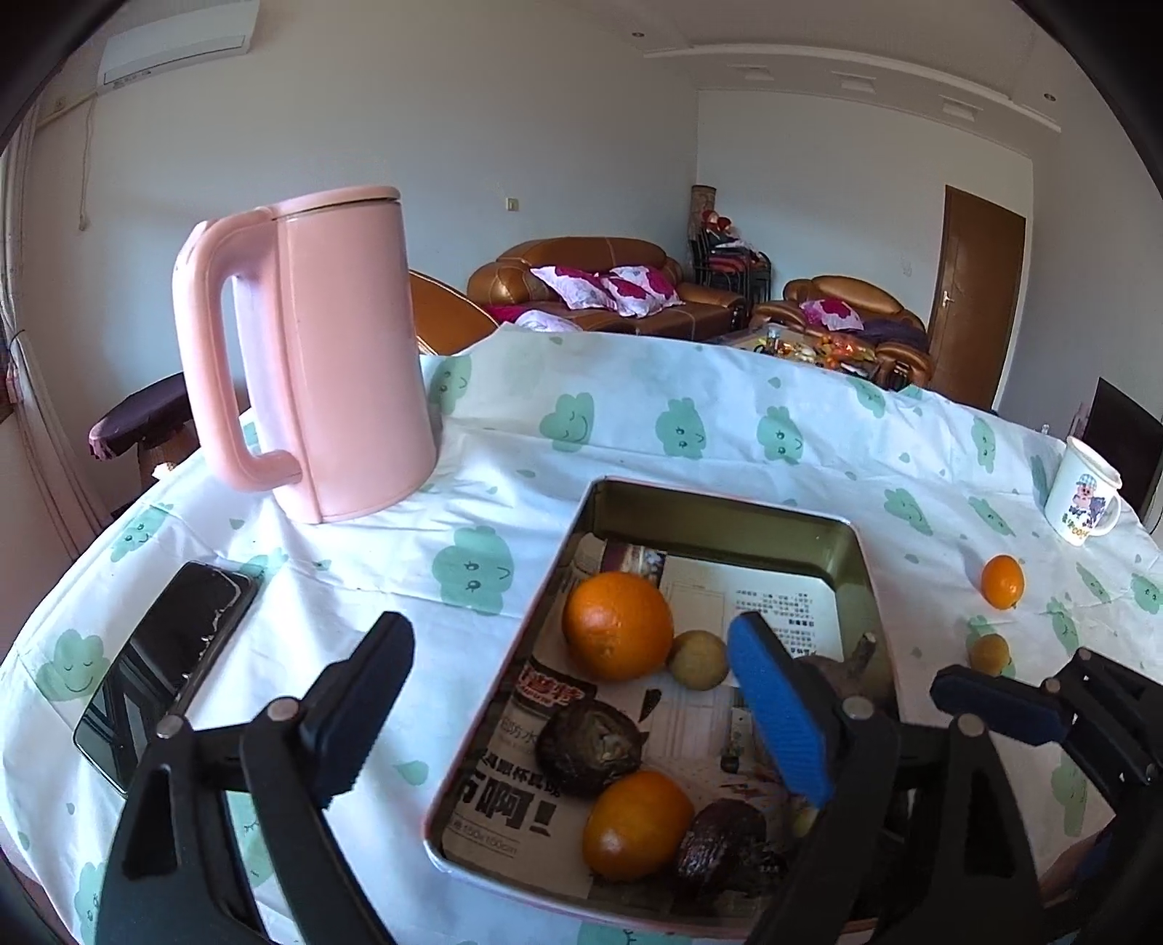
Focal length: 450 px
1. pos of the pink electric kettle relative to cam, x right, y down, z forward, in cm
[-14.6, -8.7, 22.1]
